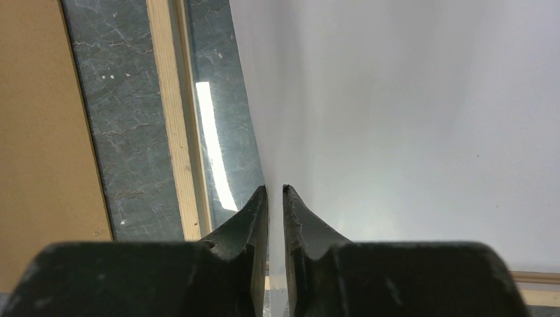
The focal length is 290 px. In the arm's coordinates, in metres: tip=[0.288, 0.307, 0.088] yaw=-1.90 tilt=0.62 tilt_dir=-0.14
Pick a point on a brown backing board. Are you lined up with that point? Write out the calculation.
Brown backing board: at (53, 211)
Spot straight below the gripper: (289, 153)
Offset right in the image ~ -0.226 m
Offset up in the image ~ -0.067 m
Image right, in the arm's axes = (cos(yaw), sin(yaw)) = (cos(-1.90), sin(-1.90)) = (-0.323, -0.946)
Image up, in the arm's axes = (-sin(yaw), cos(yaw)) = (0.946, -0.323)
Move = offset right * image right + offset up * image up = -0.226 * (-0.323, -0.946) + (-0.067) * (0.946, -0.323) = (0.010, 0.235) m
Goal = tip + move = (0.288, 0.307) + (0.010, 0.235) = (0.298, 0.542) m
Distance to move = sqrt(0.010**2 + 0.235**2) = 0.235 m
Lined up (within 0.02 m)? 0.235 >= 0.02, so no
